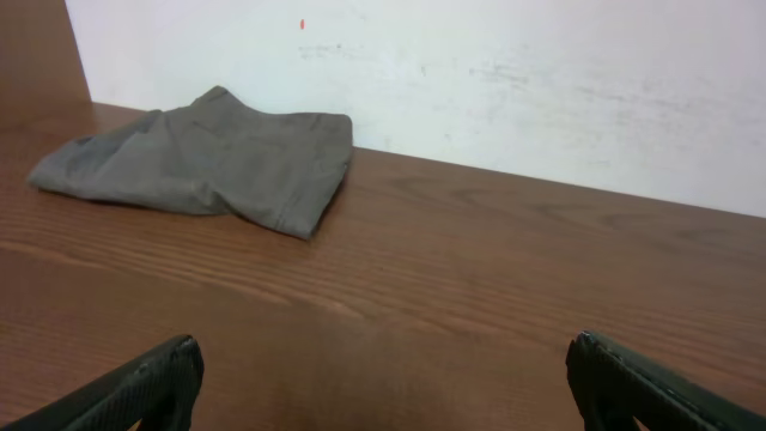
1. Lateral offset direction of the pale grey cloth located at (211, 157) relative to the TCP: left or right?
Left
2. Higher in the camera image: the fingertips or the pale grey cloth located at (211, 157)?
The pale grey cloth located at (211, 157)
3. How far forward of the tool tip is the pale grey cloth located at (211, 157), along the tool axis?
14.8 in
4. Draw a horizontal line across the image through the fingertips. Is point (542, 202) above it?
Yes
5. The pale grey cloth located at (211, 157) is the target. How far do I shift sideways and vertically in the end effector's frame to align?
Left by 8.2 in / down by 2.7 in
